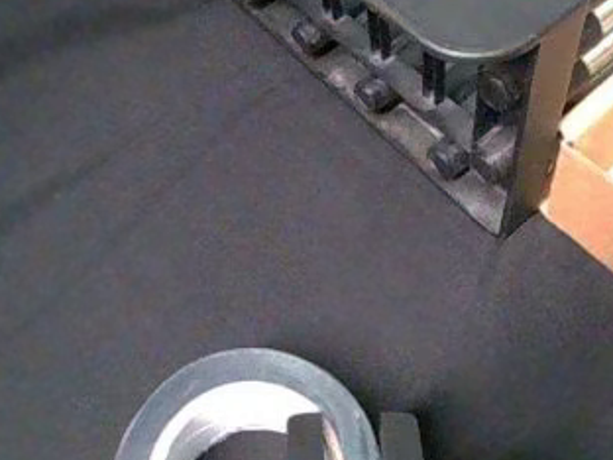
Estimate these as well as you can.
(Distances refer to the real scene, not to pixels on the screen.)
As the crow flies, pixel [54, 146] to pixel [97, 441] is 10 cm.
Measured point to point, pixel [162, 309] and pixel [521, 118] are 11 cm apart.
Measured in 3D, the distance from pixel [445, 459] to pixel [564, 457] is 3 cm.
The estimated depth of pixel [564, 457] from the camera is 18 cm.
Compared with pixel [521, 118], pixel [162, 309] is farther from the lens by 6 cm.
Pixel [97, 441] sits 20 cm from the camera.
